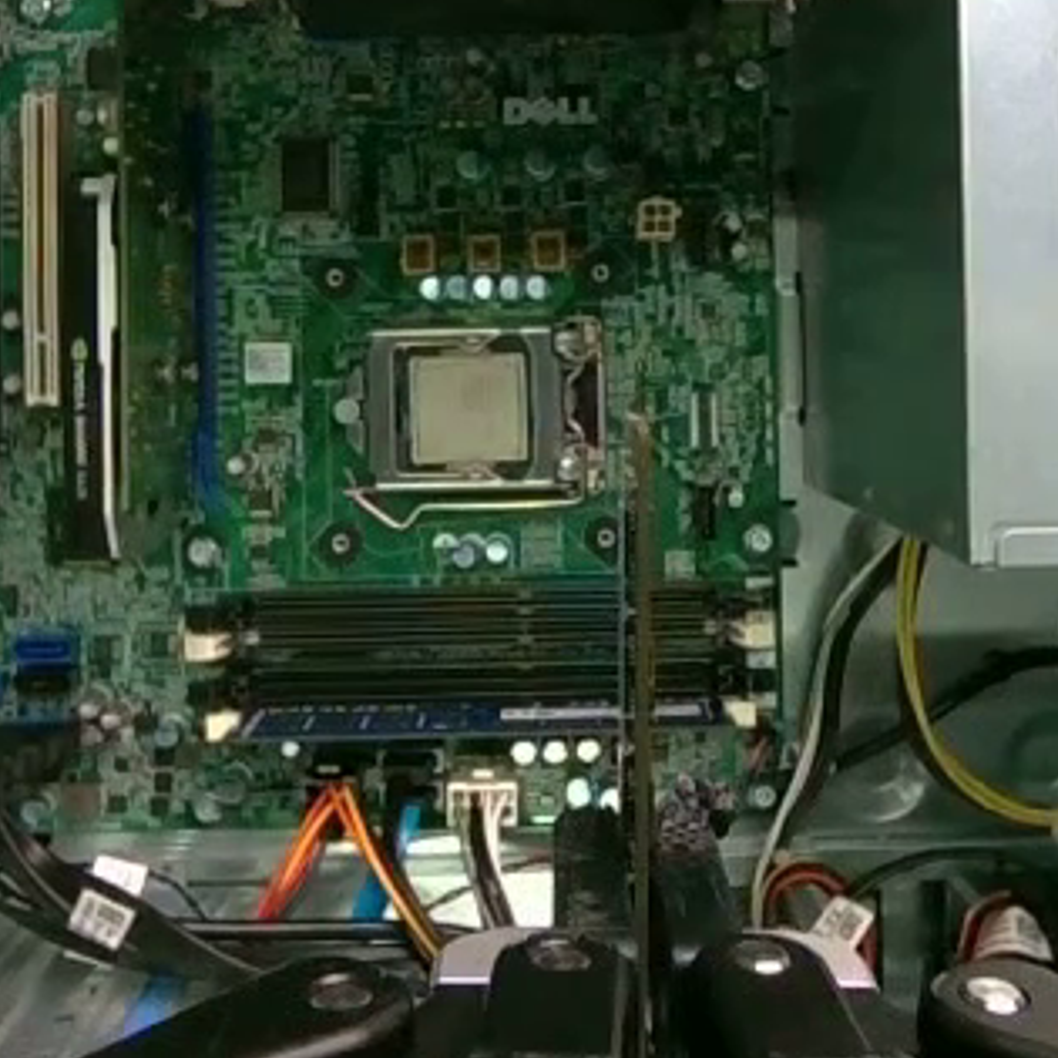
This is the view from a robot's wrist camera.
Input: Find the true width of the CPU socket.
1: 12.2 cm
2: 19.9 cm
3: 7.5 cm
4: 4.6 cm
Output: 4
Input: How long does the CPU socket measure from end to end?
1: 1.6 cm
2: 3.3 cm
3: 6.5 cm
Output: 3
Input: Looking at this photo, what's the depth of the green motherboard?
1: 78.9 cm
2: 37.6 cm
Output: 2
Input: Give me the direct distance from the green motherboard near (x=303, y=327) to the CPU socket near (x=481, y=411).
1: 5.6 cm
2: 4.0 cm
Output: 1
